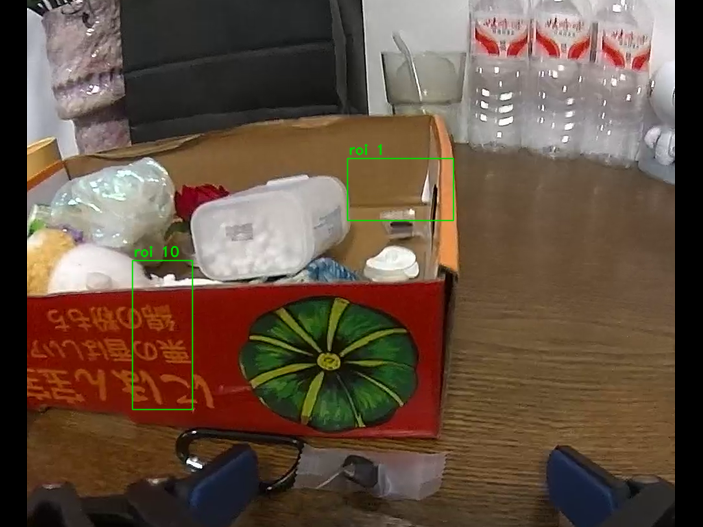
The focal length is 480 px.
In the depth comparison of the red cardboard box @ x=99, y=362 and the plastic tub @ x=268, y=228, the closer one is the red cardboard box.
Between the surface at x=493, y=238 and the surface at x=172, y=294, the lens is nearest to the surface at x=172, y=294.
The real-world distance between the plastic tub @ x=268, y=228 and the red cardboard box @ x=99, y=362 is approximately 10.1 centimetres.
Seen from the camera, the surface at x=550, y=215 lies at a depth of 34.4 centimetres.
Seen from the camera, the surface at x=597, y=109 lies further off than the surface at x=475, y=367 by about 23.5 centimetres.
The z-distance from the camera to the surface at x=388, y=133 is 33.5 centimetres.
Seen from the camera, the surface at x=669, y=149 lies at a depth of 41.8 centimetres.
